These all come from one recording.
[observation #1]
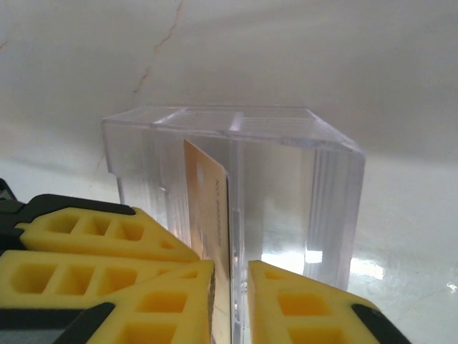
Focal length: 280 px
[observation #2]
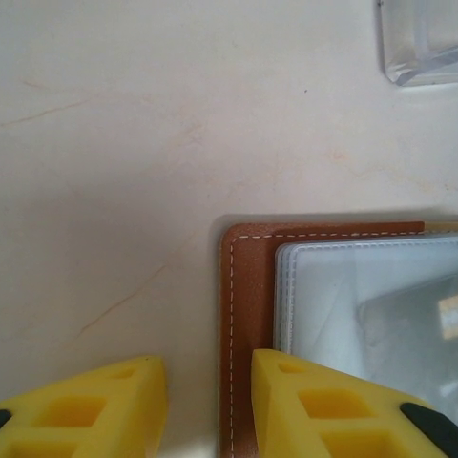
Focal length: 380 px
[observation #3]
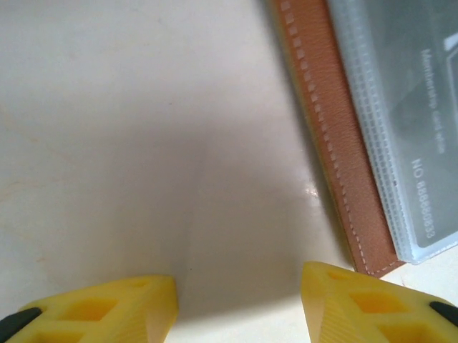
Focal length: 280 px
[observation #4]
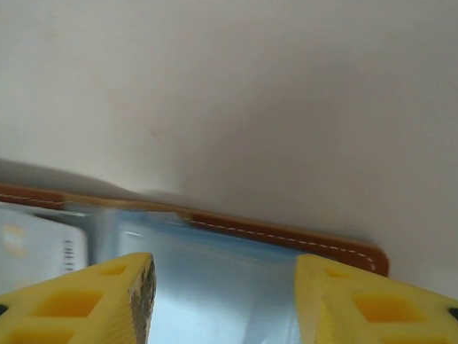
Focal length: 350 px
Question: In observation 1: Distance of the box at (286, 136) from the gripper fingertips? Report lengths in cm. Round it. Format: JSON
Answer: {"value_cm": 7}

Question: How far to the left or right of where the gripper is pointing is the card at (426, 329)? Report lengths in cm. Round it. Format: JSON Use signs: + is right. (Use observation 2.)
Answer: {"right_cm": 6}

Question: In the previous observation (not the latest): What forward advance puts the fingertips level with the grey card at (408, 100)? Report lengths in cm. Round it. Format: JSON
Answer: {"value_cm": 1}

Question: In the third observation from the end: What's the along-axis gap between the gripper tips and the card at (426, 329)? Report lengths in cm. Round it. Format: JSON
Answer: {"value_cm": 1}

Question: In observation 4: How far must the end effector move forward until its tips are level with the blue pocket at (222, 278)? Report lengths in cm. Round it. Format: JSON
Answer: {"value_cm": 1}

